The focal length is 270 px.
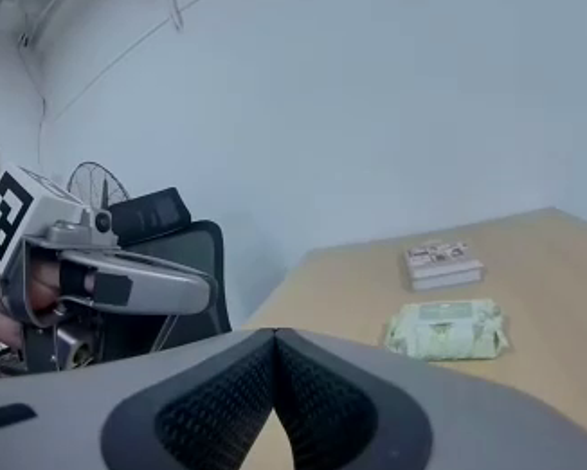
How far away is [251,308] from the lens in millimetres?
1460

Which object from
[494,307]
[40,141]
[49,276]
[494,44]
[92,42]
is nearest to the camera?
[49,276]

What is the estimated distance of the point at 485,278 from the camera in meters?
0.58

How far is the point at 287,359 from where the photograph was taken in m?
0.10

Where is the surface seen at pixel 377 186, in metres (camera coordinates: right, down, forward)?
(0.337, -0.190, 1.052)

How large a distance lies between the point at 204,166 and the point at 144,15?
3.553 feet

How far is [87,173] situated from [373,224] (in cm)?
142.3

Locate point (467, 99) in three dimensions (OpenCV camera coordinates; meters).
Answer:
(0.659, -0.484, 0.843)

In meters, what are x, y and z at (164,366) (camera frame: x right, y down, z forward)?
(-0.040, 0.042, 0.078)

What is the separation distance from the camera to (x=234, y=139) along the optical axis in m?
1.22

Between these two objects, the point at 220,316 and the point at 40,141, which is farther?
the point at 40,141

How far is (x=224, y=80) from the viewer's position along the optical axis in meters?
1.16

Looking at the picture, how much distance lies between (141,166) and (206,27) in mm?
898

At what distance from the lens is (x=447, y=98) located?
0.87 metres

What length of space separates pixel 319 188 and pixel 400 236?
0.39 meters

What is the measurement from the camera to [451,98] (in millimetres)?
862

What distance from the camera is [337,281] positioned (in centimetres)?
82.4

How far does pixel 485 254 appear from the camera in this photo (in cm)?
68.2

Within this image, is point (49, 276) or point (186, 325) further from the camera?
point (186, 325)

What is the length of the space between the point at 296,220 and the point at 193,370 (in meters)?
1.15

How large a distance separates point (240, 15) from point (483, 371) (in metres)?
1.52

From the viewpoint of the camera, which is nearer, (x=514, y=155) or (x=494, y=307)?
(x=494, y=307)

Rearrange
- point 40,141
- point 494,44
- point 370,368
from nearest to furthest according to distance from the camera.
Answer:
1. point 370,368
2. point 494,44
3. point 40,141
